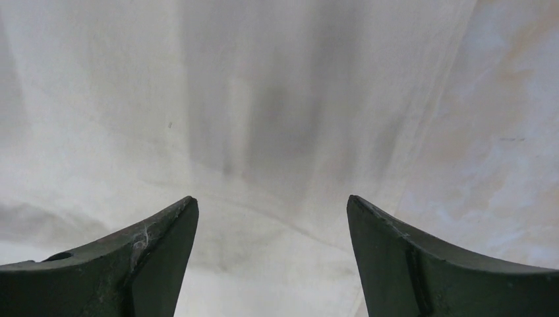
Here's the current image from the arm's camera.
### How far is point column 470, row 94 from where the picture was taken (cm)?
about 14.2 cm

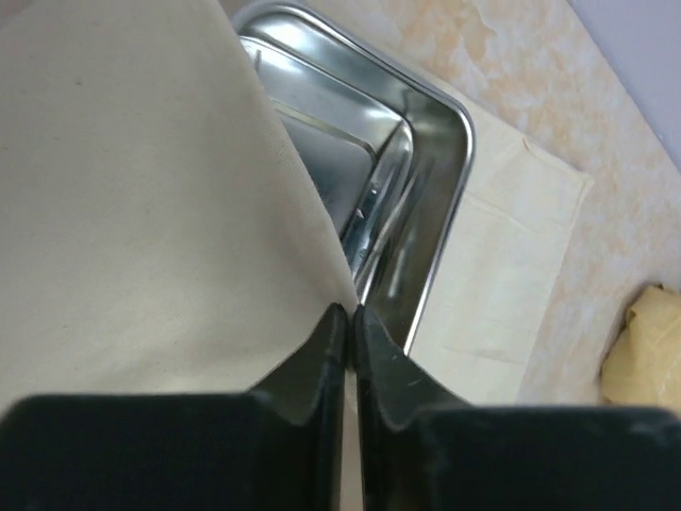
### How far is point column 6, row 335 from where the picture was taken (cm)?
about 18.5 cm

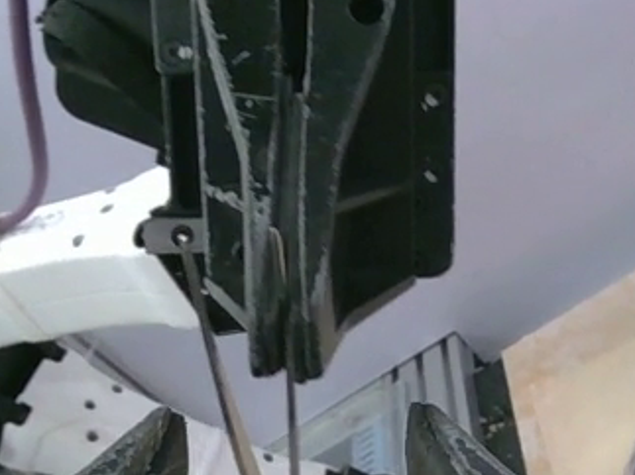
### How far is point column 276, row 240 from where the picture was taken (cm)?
about 14.6 cm

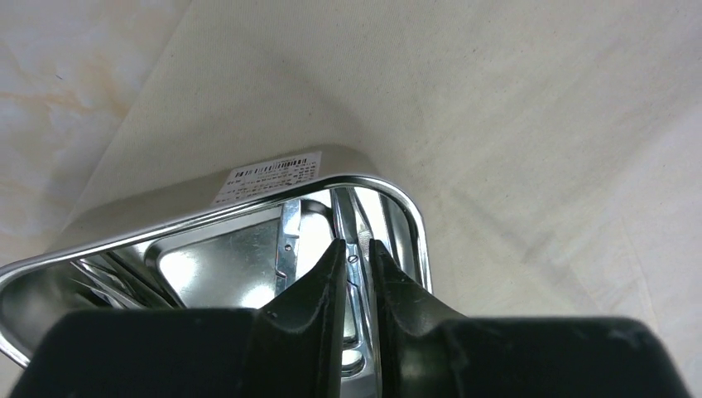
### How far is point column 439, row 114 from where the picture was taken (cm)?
about 15.9 cm

